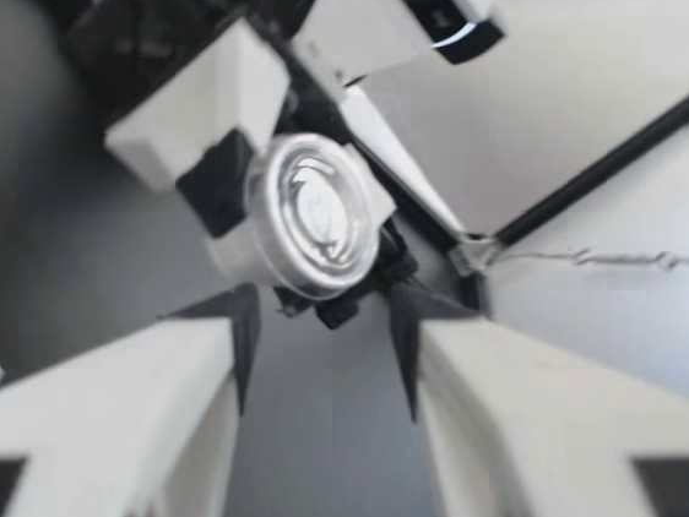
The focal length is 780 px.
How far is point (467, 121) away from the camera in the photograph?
0.806 meters

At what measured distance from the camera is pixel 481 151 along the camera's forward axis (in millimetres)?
815

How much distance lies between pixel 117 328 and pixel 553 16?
1.769 ft

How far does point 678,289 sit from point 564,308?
0.340 feet

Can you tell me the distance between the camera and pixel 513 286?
0.791 m

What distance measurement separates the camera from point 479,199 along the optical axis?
0.833 meters

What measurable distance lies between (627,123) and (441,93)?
18.4cm

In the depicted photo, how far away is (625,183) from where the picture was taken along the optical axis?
2.507 ft

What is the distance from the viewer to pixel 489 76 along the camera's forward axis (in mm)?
786

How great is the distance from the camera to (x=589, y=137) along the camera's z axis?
2.589 ft

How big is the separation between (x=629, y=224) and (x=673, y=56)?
0.538 ft

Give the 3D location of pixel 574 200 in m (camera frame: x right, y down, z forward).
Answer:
(0.228, -0.058, 0.783)

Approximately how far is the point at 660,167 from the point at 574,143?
87mm

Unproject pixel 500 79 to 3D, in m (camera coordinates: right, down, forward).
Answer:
(0.155, -0.179, 0.785)

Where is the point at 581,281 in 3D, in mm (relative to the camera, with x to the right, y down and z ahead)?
(228, 22, 755)

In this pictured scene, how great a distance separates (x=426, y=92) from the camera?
2.633 ft

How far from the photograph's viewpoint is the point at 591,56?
2.503 ft
